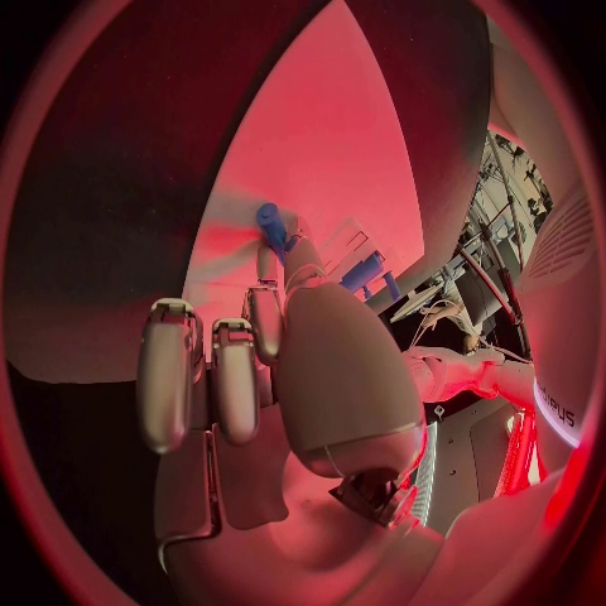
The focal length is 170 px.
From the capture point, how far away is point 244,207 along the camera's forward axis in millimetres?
97

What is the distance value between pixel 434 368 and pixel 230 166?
46.7 cm

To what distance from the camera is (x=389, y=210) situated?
0.152 m

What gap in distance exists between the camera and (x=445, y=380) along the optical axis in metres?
0.302

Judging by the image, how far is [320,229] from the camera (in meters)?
0.140

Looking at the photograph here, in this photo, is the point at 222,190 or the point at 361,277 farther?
the point at 361,277

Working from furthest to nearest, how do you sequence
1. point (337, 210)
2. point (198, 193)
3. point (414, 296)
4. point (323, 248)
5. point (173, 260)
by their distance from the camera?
point (414, 296)
point (323, 248)
point (337, 210)
point (173, 260)
point (198, 193)

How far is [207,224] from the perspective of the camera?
0.308ft

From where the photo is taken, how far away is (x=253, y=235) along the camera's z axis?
0.387ft

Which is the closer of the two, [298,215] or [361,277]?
[298,215]

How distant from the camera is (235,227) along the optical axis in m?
0.106

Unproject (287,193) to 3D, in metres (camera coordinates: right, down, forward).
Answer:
(-0.007, -0.056, 0.101)

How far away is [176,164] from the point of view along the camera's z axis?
0.061 m

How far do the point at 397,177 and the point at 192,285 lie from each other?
194 millimetres

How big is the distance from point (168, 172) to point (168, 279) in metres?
0.076

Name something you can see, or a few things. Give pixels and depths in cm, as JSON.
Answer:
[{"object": "small blue peg", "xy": [272, 226], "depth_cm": 10.2}]

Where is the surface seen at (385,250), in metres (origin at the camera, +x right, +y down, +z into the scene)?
(0.123, -0.059, 0.218)

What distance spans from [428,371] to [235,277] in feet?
1.347
